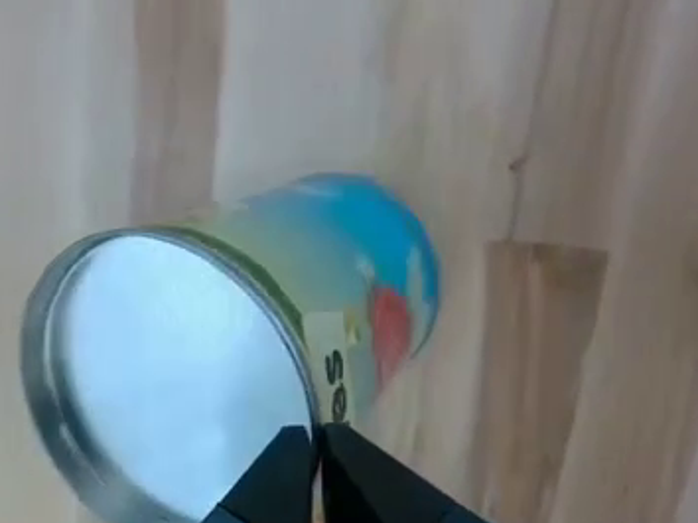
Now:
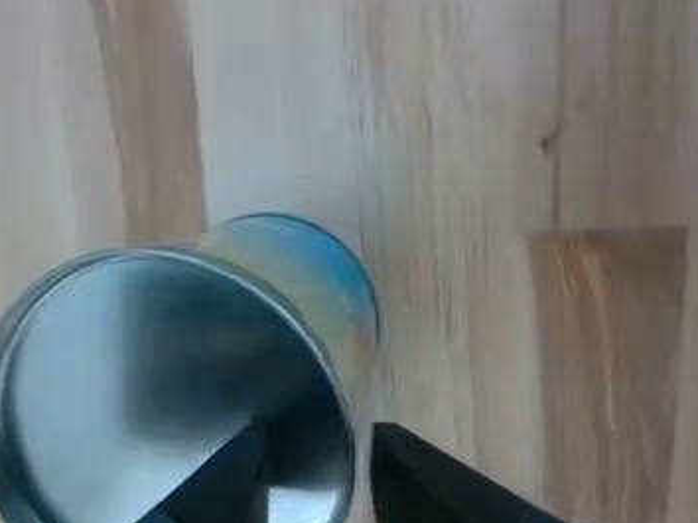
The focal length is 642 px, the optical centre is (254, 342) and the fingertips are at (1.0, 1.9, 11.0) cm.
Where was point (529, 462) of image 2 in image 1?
[460, 434]
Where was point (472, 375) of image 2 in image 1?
[425, 355]
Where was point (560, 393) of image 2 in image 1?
[493, 378]
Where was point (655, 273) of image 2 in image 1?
[580, 287]
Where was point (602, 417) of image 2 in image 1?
[521, 402]
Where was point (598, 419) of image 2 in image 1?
[518, 404]
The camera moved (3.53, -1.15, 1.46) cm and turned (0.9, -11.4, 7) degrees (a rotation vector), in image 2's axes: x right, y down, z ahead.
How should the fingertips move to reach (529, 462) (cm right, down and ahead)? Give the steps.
Match in image 1: (460, 434)
Lens distortion: small
With the camera's turn undone = (460, 434) rotated by (-0.9, 11.4, -7) degrees = (625, 417)
Parallax in x = 625 − 529 = 96 px
Pixels from centre = 625 − 254 = 371 px
Depth = (focal length × move right − pixels from centre × move ahead) / parallax = (642 × 3.53 − 371 × 1.46) / 96 = (2266.26 − 541.66) / 96 = 1724.6 / 96 = 18.0 cm
Right of the camera = (x − centre x) × depth / focal length = (529 − 254) × 18.0 / 642 = 7.7 cm
Down from the camera = (y − centre y) × depth / focal length = (462 − 342) × 18.0 / 642 = 3.4 cm
From the fingertips = (right, down, depth) − fingertips = (7.7, 3.4, 18.0) − (1.0, 1.9, 11.0) = (6.7, 1.5, 7.0) cm
Between the fingers? no
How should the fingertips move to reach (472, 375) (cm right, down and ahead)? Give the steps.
Match in image 1: (425, 355)
Lens distortion: small
With the camera's turn undone = (425, 355) rotated by (-0.9, 11.4, -7) degrees = (572, 336)
Parallax in x = 572 − 472 = 100 px
Pixels from centre = 572 − 254 = 318 px
Depth = (focal length × move right − pixels from centre × move ahead) / parallax = (642 × 3.53 − 318 × 1.46) / 100 = (2266.26 − 464.28) / 100 = 1801.98 / 100 = 18.0 cm
Right of the camera = (x − centre x) × depth / focal length = (472 − 254) × 18.0 / 642 = 6.1 cm
Down from the camera = (y − centre y) × depth / focal length = (375 − 342) × 18.0 / 642 = 0.9 cm
From the fingertips = (right, down, depth) − fingertips = (6.1, 0.9, 18.0) − (1.0, 1.9, 11.0) = (5.1, -1.0, 7.0) cm
Between the fingers? no
